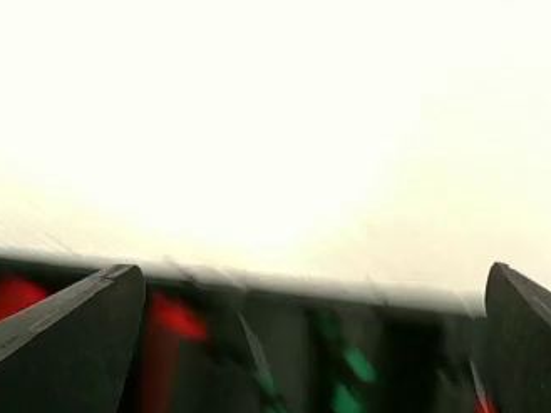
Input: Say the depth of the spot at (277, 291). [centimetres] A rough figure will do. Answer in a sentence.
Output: The camera is separated from the spot at (277, 291) by 31 cm.
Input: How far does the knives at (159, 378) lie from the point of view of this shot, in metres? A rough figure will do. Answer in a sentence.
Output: In this image, the depth of the knives at (159, 378) is roughly 0.29 m.
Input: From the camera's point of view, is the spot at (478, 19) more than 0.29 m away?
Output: yep
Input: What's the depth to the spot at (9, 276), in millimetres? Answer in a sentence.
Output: The depth of the spot at (9, 276) is 306 mm.
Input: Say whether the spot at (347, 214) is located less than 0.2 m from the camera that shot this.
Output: nope
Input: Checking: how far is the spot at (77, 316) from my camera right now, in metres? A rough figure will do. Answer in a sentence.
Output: In this image, the depth of the spot at (77, 316) is roughly 0.12 m.
